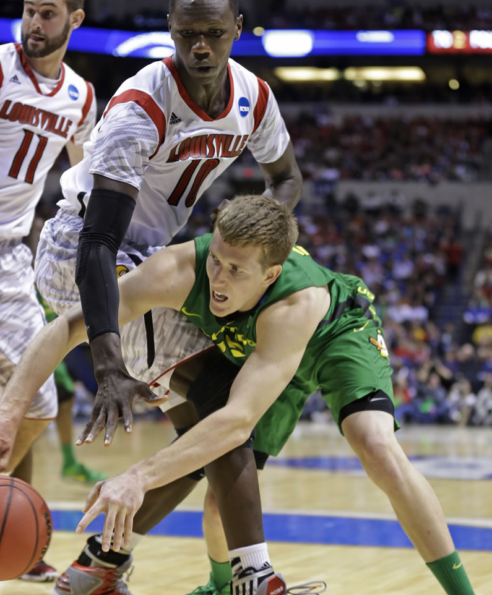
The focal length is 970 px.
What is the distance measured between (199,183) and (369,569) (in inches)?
93.9

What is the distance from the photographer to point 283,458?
37.5 feet

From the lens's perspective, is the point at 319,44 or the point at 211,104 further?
the point at 319,44

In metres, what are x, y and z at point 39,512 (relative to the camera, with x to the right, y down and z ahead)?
(-0.74, 0.77, 3.47)

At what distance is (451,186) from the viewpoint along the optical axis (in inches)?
1041

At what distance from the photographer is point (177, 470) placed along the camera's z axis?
2960 millimetres

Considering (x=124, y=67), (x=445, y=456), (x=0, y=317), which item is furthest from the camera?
(x=124, y=67)

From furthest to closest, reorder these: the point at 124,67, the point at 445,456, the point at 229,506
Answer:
the point at 124,67, the point at 445,456, the point at 229,506

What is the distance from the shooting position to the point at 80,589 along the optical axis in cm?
389

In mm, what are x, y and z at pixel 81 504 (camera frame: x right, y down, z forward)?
(-1199, 1508, 7023)

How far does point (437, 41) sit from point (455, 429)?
15512mm

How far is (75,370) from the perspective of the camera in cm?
1832

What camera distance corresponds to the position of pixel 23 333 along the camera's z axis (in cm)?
475

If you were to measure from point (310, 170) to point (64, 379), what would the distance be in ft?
69.5

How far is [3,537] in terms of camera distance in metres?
3.35

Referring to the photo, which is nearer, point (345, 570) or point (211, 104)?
point (211, 104)

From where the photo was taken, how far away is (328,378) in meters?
3.70

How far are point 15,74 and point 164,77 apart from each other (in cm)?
130

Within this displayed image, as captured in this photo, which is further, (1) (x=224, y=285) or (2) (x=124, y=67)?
(2) (x=124, y=67)

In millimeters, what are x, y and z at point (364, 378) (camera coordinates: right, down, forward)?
(441, 301, 3614)

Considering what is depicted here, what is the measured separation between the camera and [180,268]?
3.51 meters

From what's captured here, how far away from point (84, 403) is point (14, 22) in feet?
42.0

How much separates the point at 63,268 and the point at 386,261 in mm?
20306
